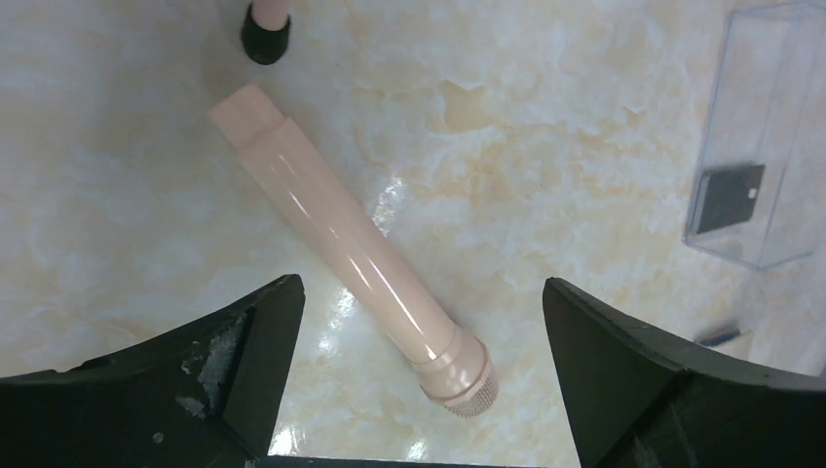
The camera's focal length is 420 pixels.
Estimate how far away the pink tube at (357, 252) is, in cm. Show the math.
Actual size ≈ 3.2 cm
Opposite edges: (333, 272), (381, 233)
Apparent size = sqrt((381 - 333)^2 + (272 - 233)^2) = 62 px
Distance = focal length * actual size / apparent size = 420 * 3.2 / 62 = 21.7 cm
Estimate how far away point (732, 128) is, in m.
0.370
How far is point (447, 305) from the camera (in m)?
0.287
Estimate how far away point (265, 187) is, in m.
0.193
